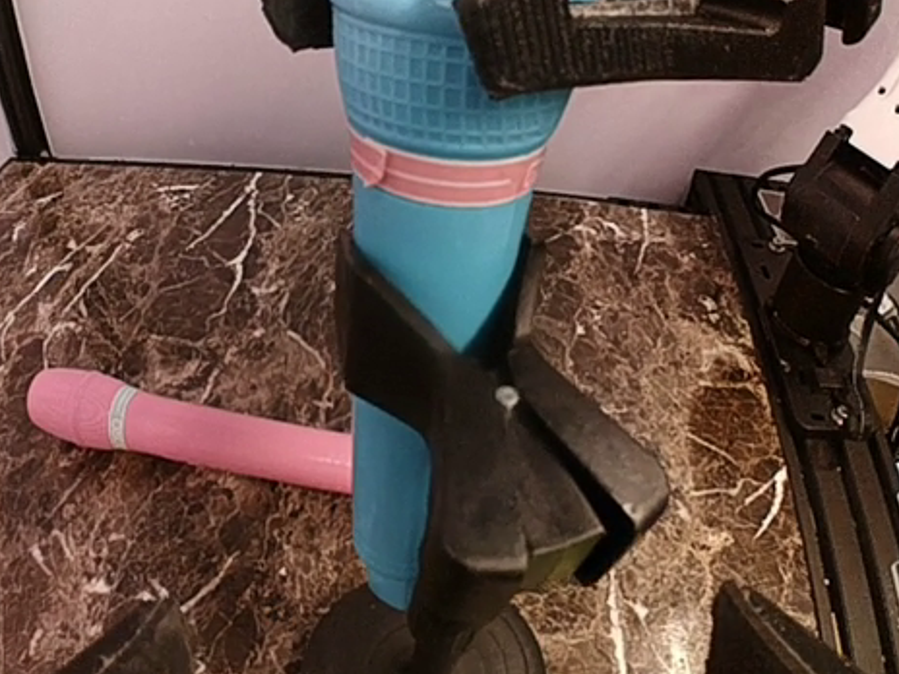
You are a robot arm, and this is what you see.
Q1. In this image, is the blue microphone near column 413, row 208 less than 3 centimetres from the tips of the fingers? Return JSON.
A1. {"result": false}

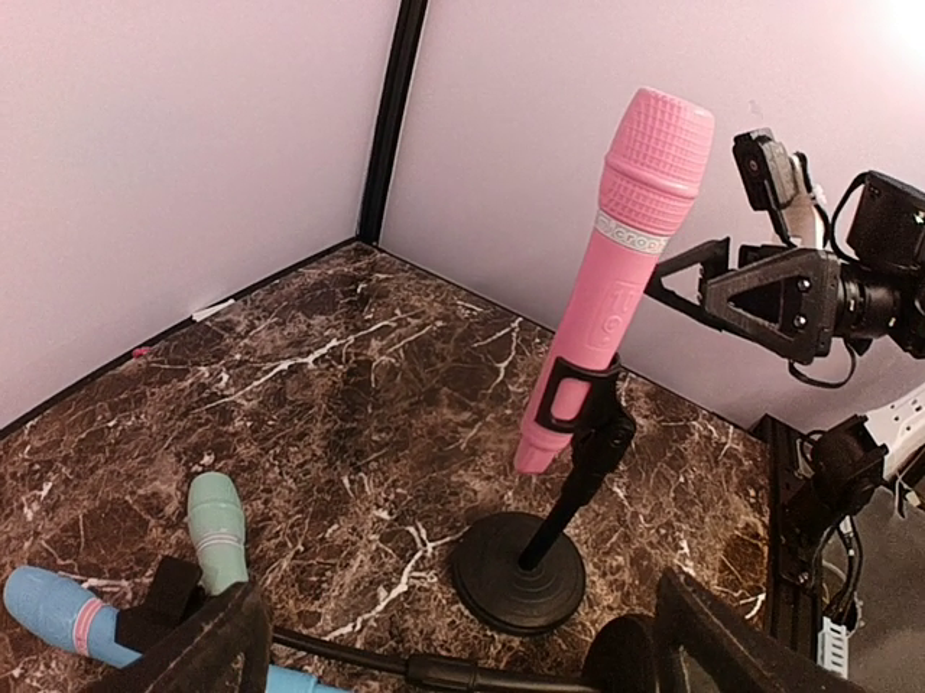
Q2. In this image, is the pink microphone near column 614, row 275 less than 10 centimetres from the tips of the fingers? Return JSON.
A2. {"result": false}

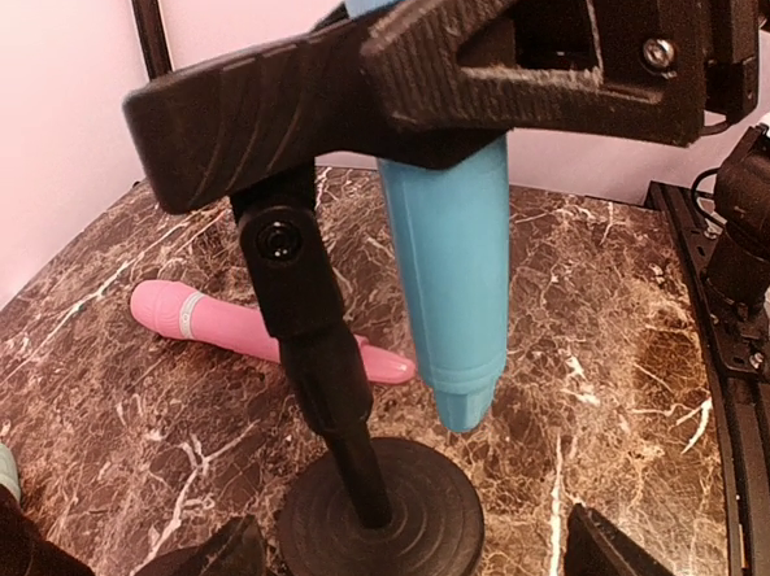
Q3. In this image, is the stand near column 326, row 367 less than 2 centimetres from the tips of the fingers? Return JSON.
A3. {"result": false}

